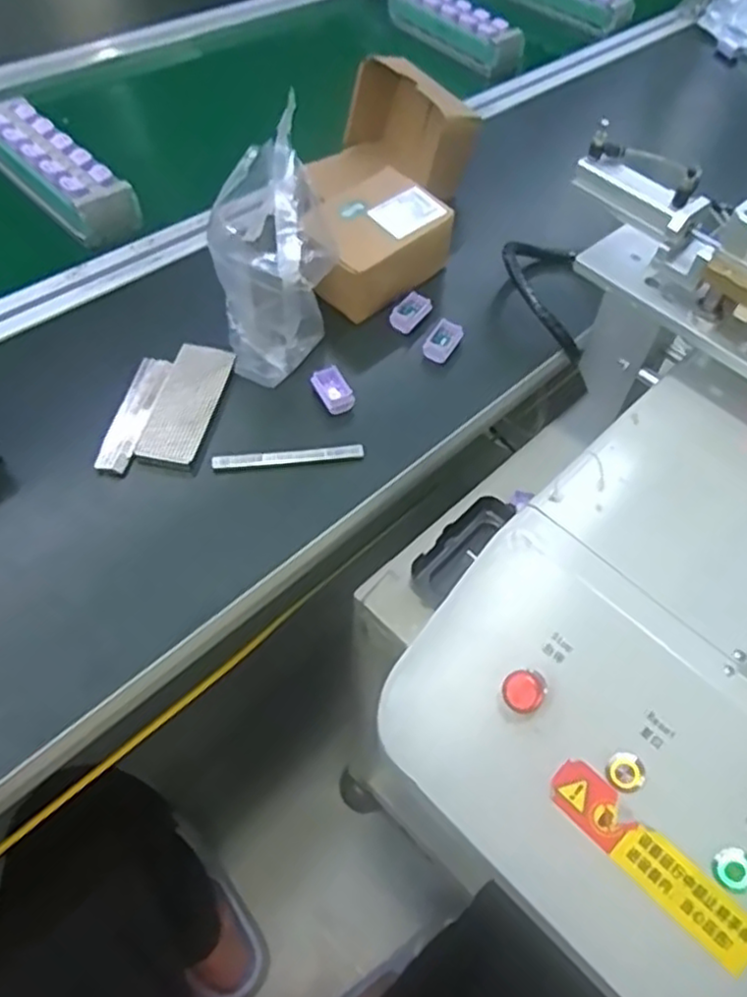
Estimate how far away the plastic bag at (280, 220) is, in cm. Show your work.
Edges: (291, 91), (265, 386)
True span ≈ 22.4 cm
Span in the image = √((291 − 265)² + (386 − 91)²) = 296 px
Focal length ≈ 700 px
Distance from the camera = focal length × true span / span in the image = 700 × 22.4 / 296 = 53.0 cm
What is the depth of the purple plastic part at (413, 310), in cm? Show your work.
Edges: (425, 296), (393, 329)
True span ≈ 3.9 cm
Span in the image = √((425 − 393)² + (329 − 296)²) = 46 px
Distance from the camera = focal length × true span / span in the image = 700 × 3.9 / 46 = 59.3 cm
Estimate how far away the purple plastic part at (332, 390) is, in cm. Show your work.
Edges: (319, 370), (347, 412)
True span ≈ 4.0 cm
Span in the image = √((347 − 319)² + (412 − 370)²) = 50 px
Distance from the camera = focal length × true span / span in the image = 700 × 4.0 / 50 = 56.0 cm
